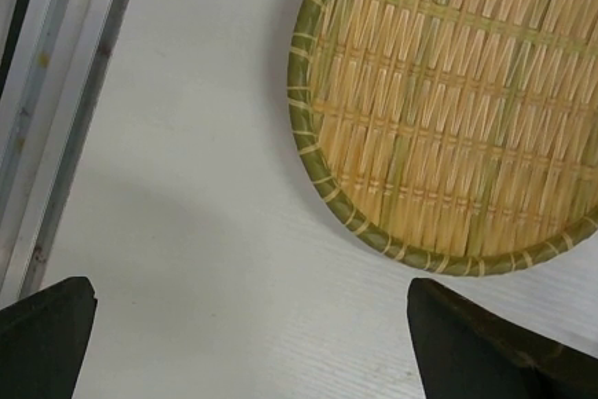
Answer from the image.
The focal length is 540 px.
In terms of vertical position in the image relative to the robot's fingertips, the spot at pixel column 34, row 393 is further down.
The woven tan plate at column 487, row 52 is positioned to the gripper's right.
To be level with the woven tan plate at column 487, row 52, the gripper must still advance 5 inches.
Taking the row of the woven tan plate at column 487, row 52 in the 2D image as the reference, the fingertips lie below it.
